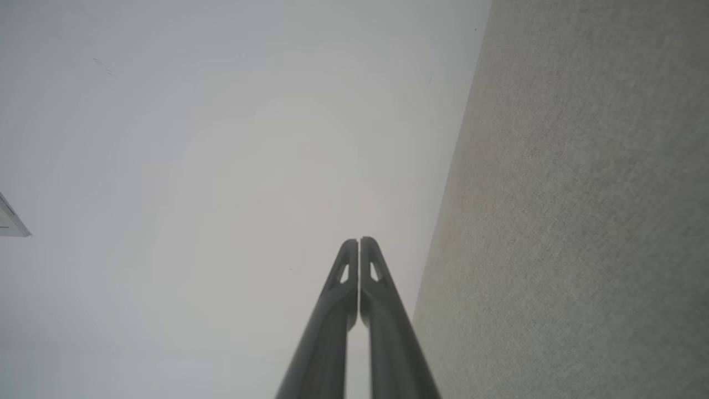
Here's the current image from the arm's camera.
Input: Which sits in front relative to the camera, the spot at pixel (611, 351) or the spot at pixel (466, 51)?
Output: spot at pixel (611, 351)
Input: How far is the spot at pixel (513, 205) from where the picture was taken? Give it in centimeters.
Output: 23
Input: Need depth of the spot at pixel (480, 91) from the camera. Give it in centimeters.
Output: 32
Input: What's the distance from my viewpoint to the spot at pixel (600, 138)? Give it in centimeters.
Output: 15
Input: What is the depth value of the spot at pixel (453, 225)? Give it in centimeters.
Output: 37
Input: Estimate the real-world distance between the spot at pixel (513, 205) and the spot at pixel (480, 91). Give it in centimeters.
Output: 16
Input: Q: distance between the spot at pixel (611, 351) and the spot at pixel (453, 225)? Give it in centimeters.
Output: 24
Input: What is the distance between the camera and the spot at pixel (429, 71)? Give it in centimeters.
Output: 52
